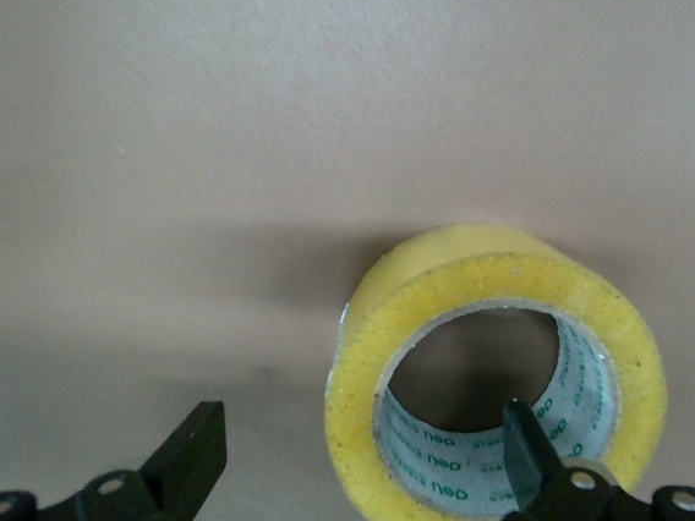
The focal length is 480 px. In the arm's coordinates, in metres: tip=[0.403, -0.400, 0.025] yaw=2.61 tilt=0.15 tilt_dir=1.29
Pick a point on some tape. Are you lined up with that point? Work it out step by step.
Tape: pixel (404, 469)
Spot straight below the gripper: (365, 412)
Offset right in the image: about 0.012 m
Offset up in the image: about -0.015 m
Image right, in the arm's axes = (cos(yaw), sin(yaw)) = (cos(2.61), sin(2.61)) = (-0.862, 0.507)
Image up, in the arm's axes = (-sin(yaw), cos(yaw)) = (-0.507, -0.862)
Move = offset right * image right + offset up * image up = 0.012 * (-0.862, 0.507) + (-0.015) * (-0.507, -0.862) = (-0.003, 0.019) m
New position = tip + move = (0.403, -0.400) + (-0.003, 0.019) = (0.400, -0.381) m
Length of the move = sqrt((-0.003)^2 + 0.019^2) = 0.019 m
Lined up (within 0.02 m)? 0.019 < 0.02, so yes
